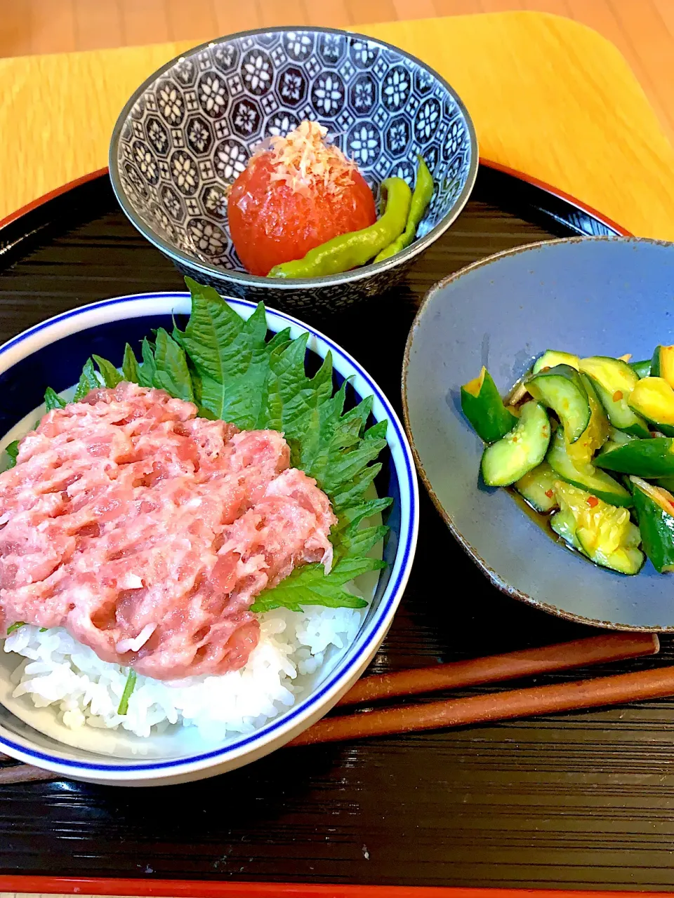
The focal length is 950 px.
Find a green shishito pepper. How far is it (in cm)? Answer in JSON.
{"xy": [354, 240], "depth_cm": 31.6}
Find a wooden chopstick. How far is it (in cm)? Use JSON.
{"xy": [504, 666], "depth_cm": 26.2}
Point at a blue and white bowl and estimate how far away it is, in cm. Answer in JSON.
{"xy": [266, 103], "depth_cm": 36.0}
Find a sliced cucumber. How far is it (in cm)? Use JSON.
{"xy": [591, 429], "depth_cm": 30.2}
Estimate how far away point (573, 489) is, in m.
0.294
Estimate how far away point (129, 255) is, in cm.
34.8
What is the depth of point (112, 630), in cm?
23.1
